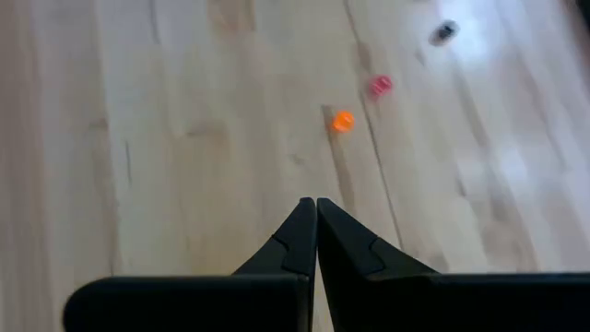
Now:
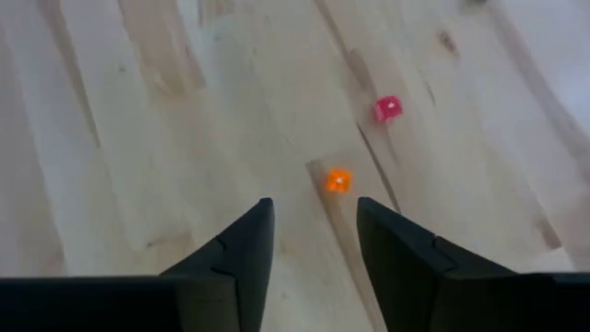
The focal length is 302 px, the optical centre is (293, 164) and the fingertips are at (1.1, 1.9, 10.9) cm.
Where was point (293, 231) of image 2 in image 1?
[306, 150]
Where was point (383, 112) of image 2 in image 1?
[378, 86]
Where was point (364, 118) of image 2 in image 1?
[363, 87]
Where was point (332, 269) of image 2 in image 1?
[329, 181]
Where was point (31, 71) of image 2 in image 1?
out of view
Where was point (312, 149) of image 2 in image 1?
[326, 98]
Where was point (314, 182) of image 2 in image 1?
[325, 119]
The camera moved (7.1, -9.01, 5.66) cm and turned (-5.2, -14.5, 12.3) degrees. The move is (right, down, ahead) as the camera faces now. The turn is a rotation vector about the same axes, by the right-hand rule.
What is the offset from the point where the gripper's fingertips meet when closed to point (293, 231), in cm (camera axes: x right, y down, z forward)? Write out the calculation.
In image 1: (306, 150)
Lens distortion: small
Corrected for the turn = (306, 150) rotated by (5.2, 14.5, -12.3) degrees = (378, 110)
Disparity in y = 110 - 231 = -121 px
Pixels from centre = 110 - 164 = -54 px
Depth = (focal length · move down - pixels from centre · move ahead) / disparity = (302 · (-9.01) - (-54) · 5.66) / (-121) = (-2721.02 - (-305.64)) / (-121) = -2415.38 / (-121) = 20.0 cm
Right of the camera = (x - centre x) · depth / focal length = (293 - 293) · 20.0 / 302 = 0.0 cm
Down from the camera = (y - centre y) · depth / focal length = (231 - 164) · 20.0 / 302 = 4.4 cm
From the fingertips = (right, down, depth) - fingertips = (0.0, 4.4, 20.0) - (1.1, 1.9, 10.9) = (-1.1, 2.5, 9.1) cm
If I closed now, would that point be between the fingertips? no
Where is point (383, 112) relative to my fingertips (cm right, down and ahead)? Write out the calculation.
In image 1: (378, 86)
Lens distortion: small
Corrected for the turn = (378, 86) rotated by (5.2, 14.5, -12.3) degrees = (447, 18)
Disparity in y = 18 - 112 = -94 px
Pixels from centre = 18 - 164 = -146 px
Depth = (focal length · move down - pixels from centre · move ahead) / disparity = (302 · (-9.01) - (-146) · 5.66) / (-94) = (-2721.02 - (-826.36)) / (-94) = -1894.66 / (-94) = 20.2 cm
Right of the camera = (x - centre x) · depth / focal length = (383 - 293) · 20.2 / 302 = 6.0 cm
Down from the camera = (y - centre y) · depth / focal length = (112 - 164) · 20.2 / 302 = -3.5 cm
From the fingertips = (right, down, depth) - fingertips = (6.0, -3.5, 20.2) - (1.1, 1.9, 10.9) = (4.9, -5.4, 9.3) cm
If I closed now, would that point be between the fingertips? no
